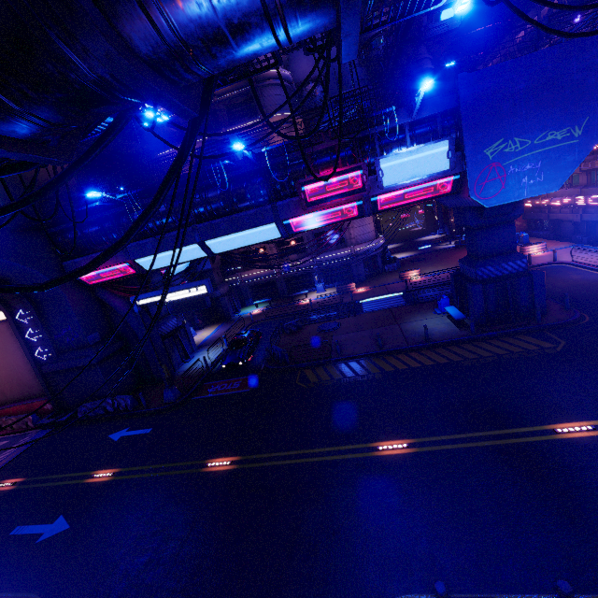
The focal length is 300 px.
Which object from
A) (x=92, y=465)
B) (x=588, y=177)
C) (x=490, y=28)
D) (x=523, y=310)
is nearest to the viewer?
(x=92, y=465)

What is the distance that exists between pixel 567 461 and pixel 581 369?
5843 millimetres

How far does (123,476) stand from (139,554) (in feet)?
16.0

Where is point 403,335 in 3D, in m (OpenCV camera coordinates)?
(7.09, 2.51, 20.34)

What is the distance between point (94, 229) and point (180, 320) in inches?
616

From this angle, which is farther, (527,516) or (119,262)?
(119,262)

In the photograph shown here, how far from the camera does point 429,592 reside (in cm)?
723

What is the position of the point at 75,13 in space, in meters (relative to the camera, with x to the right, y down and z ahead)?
(-1.23, -1.56, 1.64)

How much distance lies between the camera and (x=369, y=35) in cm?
4278

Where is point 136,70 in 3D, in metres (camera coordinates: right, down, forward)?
(-1.09, -1.53, 2.00)

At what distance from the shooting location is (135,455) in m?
15.4

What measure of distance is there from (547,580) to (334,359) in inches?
528

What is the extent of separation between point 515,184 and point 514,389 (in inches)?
383

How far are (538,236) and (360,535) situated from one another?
1633 inches

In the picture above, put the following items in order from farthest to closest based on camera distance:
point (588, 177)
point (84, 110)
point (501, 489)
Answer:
point (588, 177) → point (501, 489) → point (84, 110)

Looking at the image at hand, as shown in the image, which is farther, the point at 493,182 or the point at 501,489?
the point at 493,182

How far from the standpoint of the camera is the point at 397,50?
29078mm

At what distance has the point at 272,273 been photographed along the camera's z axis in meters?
38.5

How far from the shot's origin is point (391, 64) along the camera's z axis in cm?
2928

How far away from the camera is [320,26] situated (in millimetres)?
2281

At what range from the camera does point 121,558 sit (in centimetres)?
1011

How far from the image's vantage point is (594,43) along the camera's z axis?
12.7m

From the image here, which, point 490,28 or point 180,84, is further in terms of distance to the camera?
point 490,28
